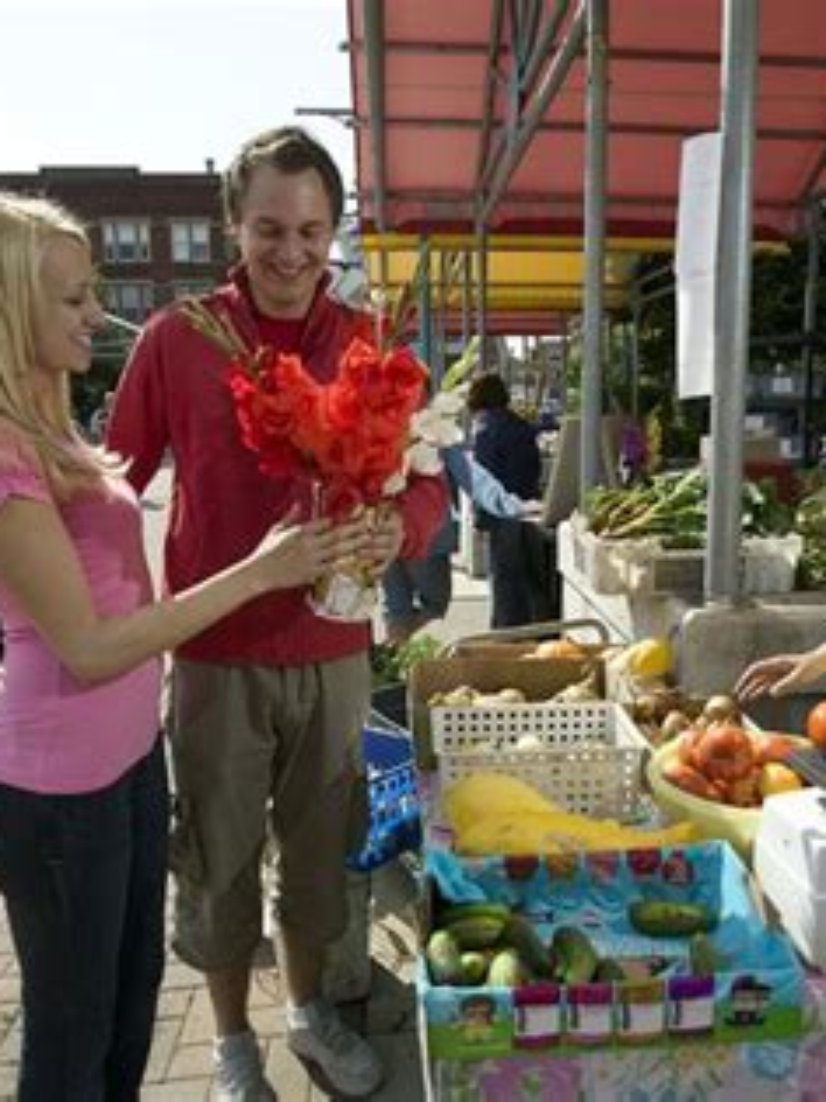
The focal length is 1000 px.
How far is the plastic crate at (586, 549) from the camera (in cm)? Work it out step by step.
Endpoints: (577, 513), (595, 592)
Physical size ≈ 30.1 cm
Size in the image = √((595 − 577)² + (592 − 513)²) = 81 px
Depth = focal length × physical size / size in the image = 1000 × 30.1 / 81 = 371.6 cm
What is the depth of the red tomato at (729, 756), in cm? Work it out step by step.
Endpoints: (693, 752), (757, 752)
Physical size ≈ 13.7 cm
Size in the image = 757 − 693 = 64 px
Depth = focal length × physical size / size in the image = 1000 × 13.7 / 64 = 214.1 cm
